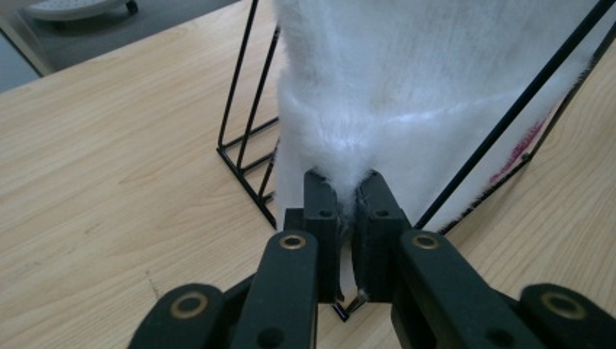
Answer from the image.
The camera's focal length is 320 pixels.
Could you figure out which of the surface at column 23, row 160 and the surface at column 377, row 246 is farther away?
the surface at column 23, row 160
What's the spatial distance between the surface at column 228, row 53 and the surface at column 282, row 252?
0.317m
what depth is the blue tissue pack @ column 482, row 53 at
not visible
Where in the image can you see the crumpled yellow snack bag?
not in frame
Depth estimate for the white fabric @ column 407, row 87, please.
0.103m
